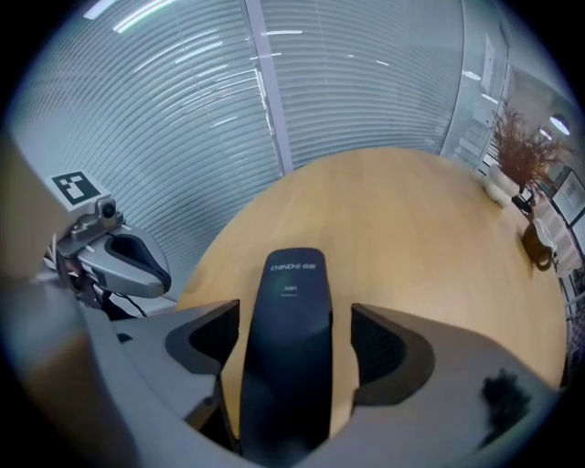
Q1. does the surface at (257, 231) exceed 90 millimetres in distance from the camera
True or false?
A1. true

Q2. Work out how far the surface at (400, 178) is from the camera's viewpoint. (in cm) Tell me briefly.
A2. The estimated depth of the surface at (400, 178) from the camera is 22.8 centimetres.

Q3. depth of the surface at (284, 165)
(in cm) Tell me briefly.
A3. The camera sees the surface at (284, 165) at a depth of 42.6 centimetres.

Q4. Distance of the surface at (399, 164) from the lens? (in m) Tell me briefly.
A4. From the lens, the surface at (399, 164) is about 0.262 metres away.

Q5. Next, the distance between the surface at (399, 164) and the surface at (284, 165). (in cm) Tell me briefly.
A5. From the surface at (399, 164) to the surface at (284, 165) it is 33.2 centimetres.

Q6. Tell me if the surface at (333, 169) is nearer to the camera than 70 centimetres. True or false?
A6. true

